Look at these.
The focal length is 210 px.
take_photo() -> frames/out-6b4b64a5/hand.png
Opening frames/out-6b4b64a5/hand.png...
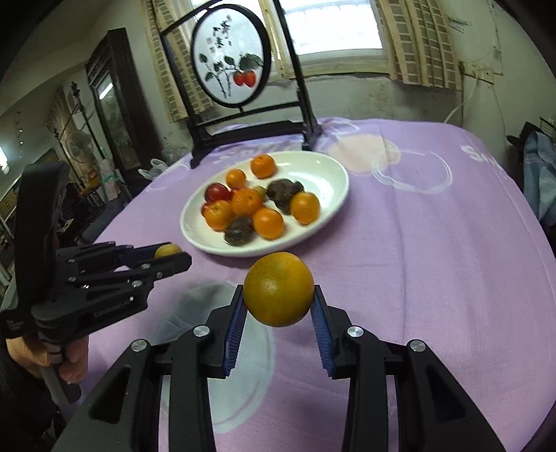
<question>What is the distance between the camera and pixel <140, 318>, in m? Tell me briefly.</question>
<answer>The depth is 0.225 m.</answer>
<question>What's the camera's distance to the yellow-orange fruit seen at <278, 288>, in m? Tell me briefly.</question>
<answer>Maybe 0.098 m.</answer>
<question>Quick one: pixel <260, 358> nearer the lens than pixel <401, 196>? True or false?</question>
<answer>true</answer>
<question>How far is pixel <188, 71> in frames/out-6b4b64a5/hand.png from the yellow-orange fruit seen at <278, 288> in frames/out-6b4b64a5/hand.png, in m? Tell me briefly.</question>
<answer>Around 1.353 m.</answer>
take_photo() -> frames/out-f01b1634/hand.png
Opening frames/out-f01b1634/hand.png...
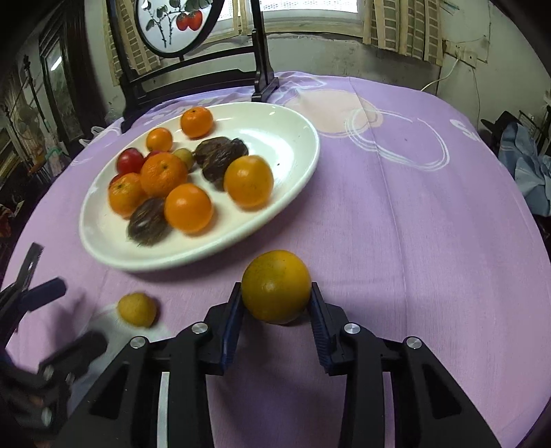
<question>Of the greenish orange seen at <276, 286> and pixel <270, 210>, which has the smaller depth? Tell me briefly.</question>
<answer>It looks like the greenish orange seen at <276, 286> is nearer.</answer>
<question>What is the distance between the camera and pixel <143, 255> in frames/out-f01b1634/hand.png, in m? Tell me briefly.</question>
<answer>Maybe 0.141 m.</answer>
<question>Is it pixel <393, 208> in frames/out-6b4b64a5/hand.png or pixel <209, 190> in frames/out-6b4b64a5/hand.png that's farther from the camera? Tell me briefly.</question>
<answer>Pixel <209, 190> in frames/out-6b4b64a5/hand.png lies farther out.</answer>
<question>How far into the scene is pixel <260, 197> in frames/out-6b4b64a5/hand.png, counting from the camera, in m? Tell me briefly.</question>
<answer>Roughly 0.286 m.</answer>
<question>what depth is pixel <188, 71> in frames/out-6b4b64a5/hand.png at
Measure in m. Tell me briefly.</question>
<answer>Close to 0.873 m.</answer>
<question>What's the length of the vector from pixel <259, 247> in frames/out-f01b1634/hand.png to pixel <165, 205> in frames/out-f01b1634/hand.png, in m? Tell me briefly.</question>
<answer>Best guess: 0.074 m.</answer>
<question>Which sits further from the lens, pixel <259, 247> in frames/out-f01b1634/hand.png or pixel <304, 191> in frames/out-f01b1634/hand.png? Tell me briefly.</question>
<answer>Probably pixel <304, 191> in frames/out-f01b1634/hand.png.</answer>
